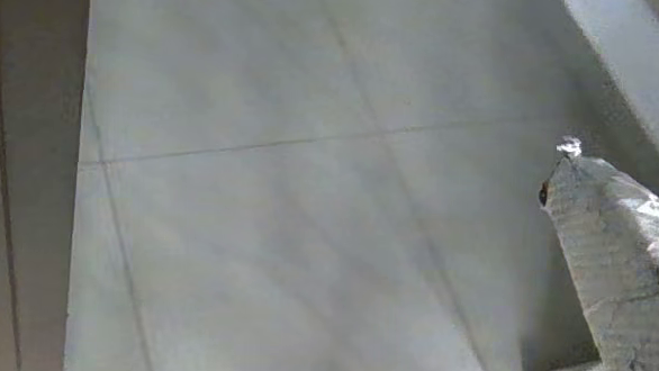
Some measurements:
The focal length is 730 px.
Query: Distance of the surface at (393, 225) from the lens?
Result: Around 1.47 meters
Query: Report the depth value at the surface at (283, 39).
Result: Around 1.62 meters
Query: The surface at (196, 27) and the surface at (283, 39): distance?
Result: Around 0.20 meters
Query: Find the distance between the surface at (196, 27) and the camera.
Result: Around 1.55 meters
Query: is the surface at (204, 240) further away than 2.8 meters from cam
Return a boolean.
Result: False
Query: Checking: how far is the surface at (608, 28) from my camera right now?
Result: Around 1.81 meters
